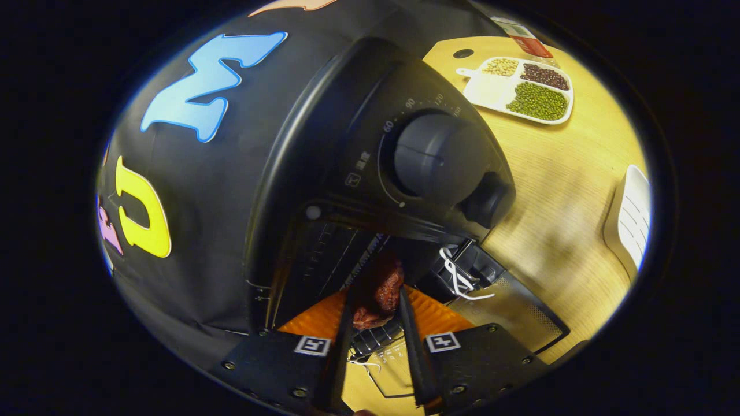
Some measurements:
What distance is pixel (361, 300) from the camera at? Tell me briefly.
Roughly 120 millimeters from the viewpoint.
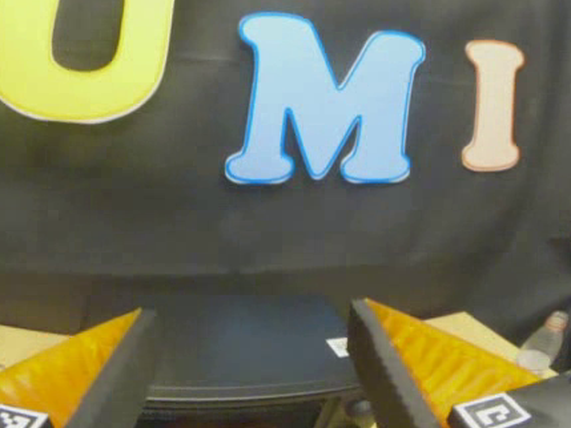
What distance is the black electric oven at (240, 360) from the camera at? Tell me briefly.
Roughly 461 millimeters from the viewpoint.
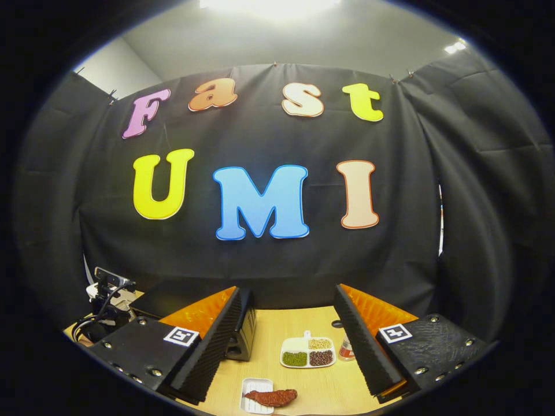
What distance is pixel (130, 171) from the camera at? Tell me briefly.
Roughly 643 millimeters from the viewpoint.
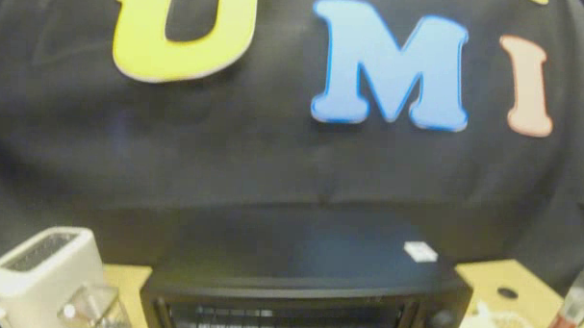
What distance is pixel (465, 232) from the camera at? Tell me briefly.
Roughly 645 millimeters from the viewpoint.
